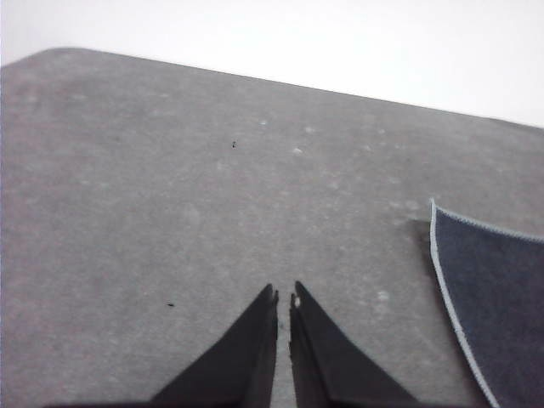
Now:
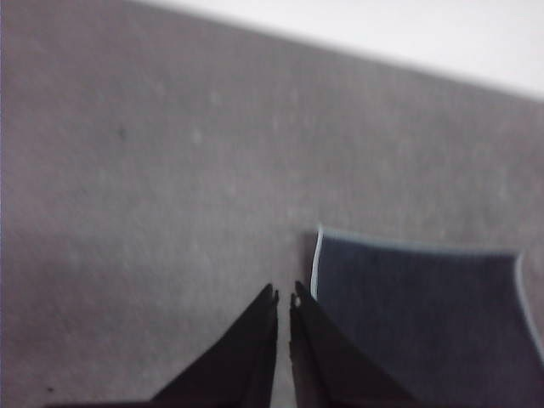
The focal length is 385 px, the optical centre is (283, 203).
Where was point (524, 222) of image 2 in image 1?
out of view
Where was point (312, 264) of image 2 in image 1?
[429, 238]
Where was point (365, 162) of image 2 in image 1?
[465, 176]
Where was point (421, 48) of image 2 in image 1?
[501, 98]
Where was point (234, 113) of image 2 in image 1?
[330, 137]
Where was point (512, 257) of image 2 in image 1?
out of view
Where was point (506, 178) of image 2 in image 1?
out of view
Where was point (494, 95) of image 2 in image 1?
out of view
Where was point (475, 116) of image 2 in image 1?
out of view
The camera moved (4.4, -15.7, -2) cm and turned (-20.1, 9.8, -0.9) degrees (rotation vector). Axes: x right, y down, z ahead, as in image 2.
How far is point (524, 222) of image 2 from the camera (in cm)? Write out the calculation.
In image 1: out of view, so can't triangulate
Depth by eye: about 54.6 cm
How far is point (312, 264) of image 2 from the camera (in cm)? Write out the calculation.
In image 1: (429, 238)
Lens distortion: small
Corrected for the turn = (429, 238) rotated by (20.1, -9.8, 0.9) degrees = (361, 104)
Disparity in y = 104 - 264 = -160 px
Pixels from centre = 104 - 203 = -99 px
Depth = (focal length * move down - pixels from centre * move ahead) / disparity = (385 * (-15.7) - (-99) * (-2)) / (-160) = (-6044.5 - 198) / (-160) = -6242.5 / (-160) = 39.0 cm
